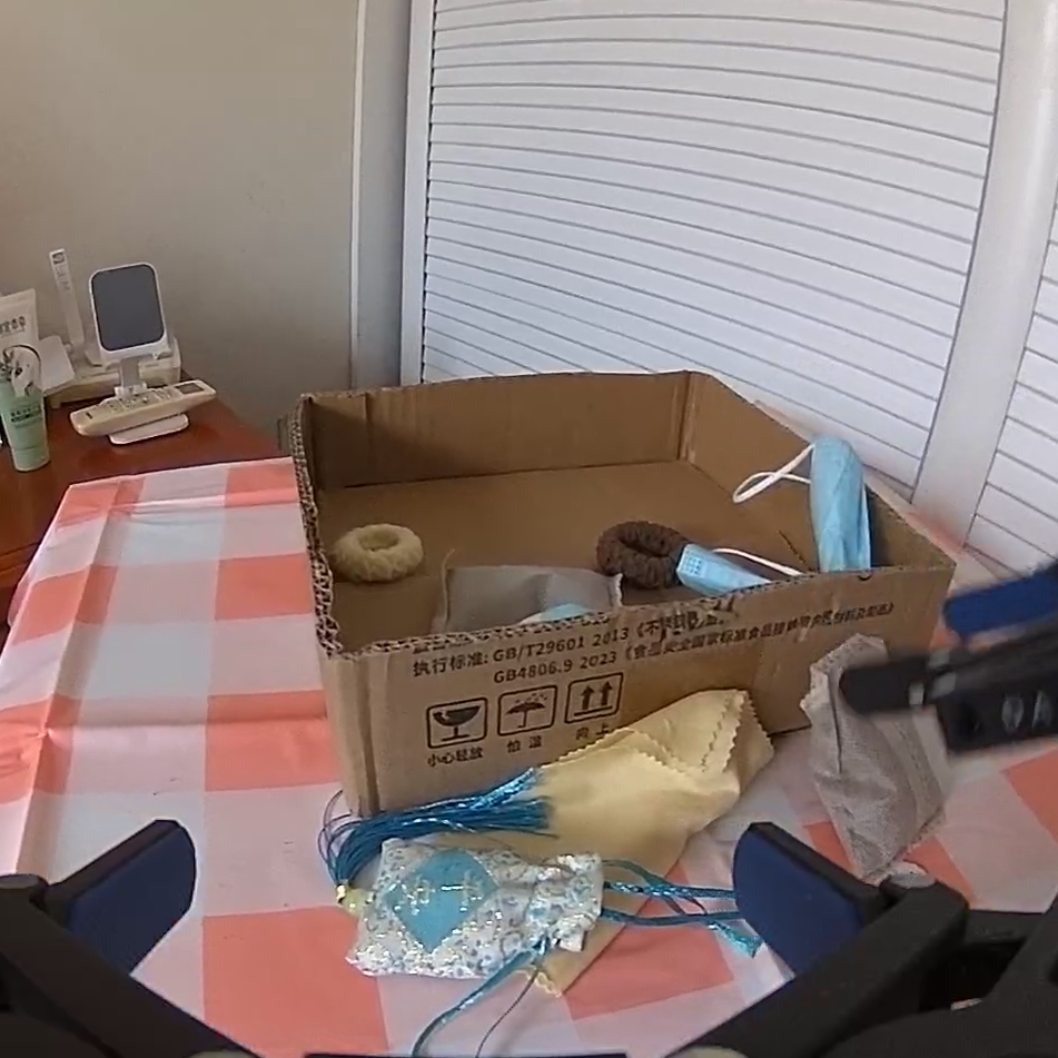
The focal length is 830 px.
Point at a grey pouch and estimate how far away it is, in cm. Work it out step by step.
Location: (483, 595)
Opposite edges: (441, 598), (621, 598)
Apparent size = 621 − 441 = 180 px
True size ≈ 7.8 cm
Depth = focal length × true size / apparent size = 830 × 7.8 / 180 = 36.0 cm
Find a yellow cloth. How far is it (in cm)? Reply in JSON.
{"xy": [631, 797], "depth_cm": 28.4}
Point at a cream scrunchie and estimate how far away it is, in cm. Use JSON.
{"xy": [377, 551], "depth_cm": 38.1}
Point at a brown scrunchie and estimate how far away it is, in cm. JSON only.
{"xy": [638, 551], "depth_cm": 39.9}
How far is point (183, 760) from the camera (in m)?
0.309
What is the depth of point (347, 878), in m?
0.268
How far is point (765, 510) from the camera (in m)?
0.447
